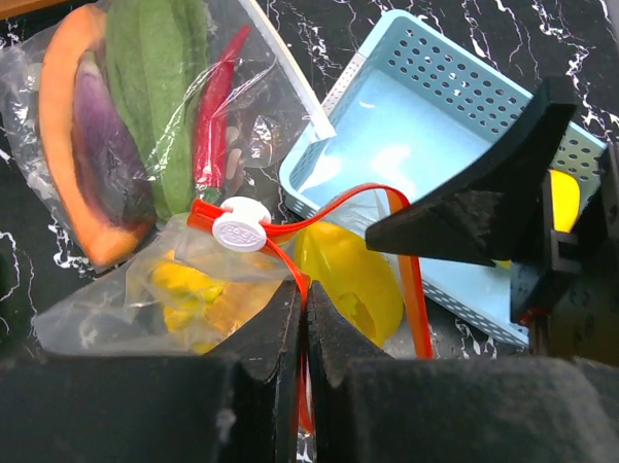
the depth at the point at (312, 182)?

Approximately 0.417 metres.

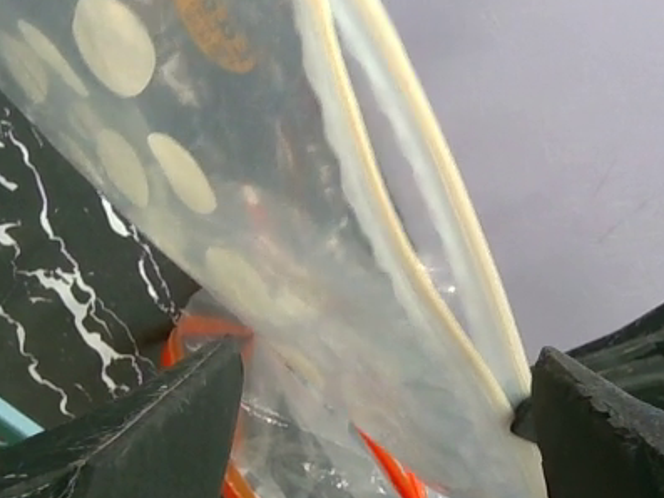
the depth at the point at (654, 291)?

Approximately 0.653 metres.

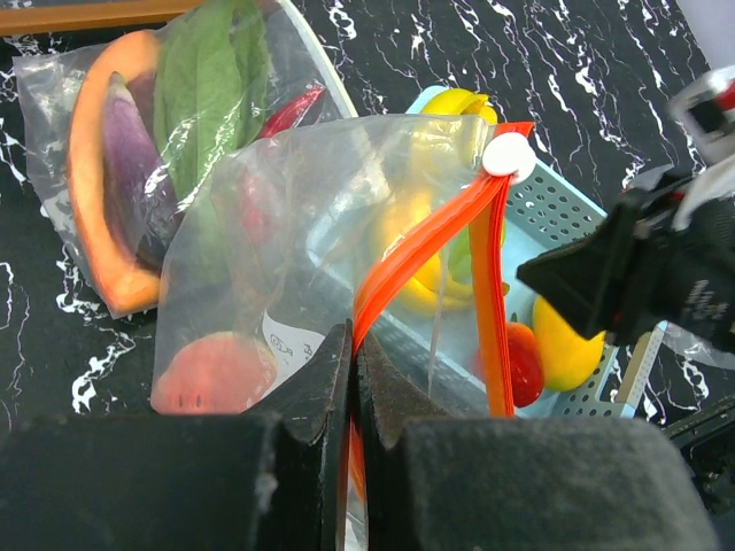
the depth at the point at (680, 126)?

Approximately 0.595 metres.

